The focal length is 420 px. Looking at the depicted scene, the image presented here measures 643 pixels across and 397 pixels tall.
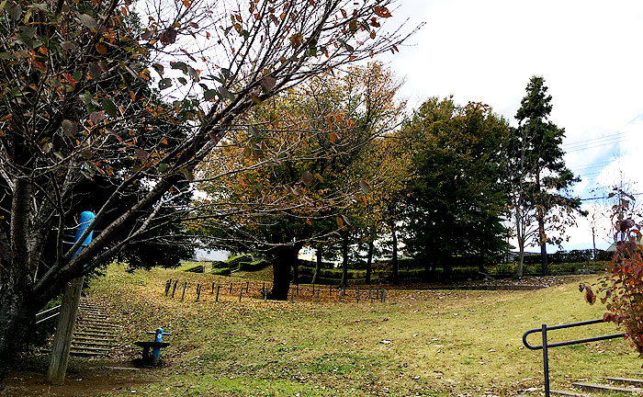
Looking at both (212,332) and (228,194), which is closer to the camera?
(212,332)

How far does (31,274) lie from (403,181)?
70.4 ft

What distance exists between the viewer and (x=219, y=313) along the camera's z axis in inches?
592

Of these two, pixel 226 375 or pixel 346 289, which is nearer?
pixel 226 375

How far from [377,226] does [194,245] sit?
1582cm

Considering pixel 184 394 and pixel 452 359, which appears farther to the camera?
pixel 452 359

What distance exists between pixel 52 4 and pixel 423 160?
80.6 ft

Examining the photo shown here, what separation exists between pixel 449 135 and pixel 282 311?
1618cm

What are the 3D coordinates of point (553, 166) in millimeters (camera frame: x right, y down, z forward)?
(16115, -2202, 28891)

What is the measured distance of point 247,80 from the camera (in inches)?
123

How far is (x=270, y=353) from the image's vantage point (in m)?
10.8

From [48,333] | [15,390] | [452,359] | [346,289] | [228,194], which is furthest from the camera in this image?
[346,289]

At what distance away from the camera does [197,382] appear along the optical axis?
853 cm

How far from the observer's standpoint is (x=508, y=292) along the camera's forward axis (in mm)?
18281

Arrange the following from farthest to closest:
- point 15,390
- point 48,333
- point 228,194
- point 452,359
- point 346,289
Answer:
point 346,289, point 228,194, point 48,333, point 452,359, point 15,390

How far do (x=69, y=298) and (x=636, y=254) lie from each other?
375 inches

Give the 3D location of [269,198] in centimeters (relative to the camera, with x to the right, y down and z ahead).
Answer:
(-46, 0, 371)

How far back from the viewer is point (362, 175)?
1573cm

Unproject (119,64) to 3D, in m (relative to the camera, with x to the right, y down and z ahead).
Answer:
(-1.03, -0.68, 2.13)

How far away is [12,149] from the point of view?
2.98 metres

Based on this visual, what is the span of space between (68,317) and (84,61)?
7.90 m

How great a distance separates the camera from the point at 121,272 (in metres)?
25.9

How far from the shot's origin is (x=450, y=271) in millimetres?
26266
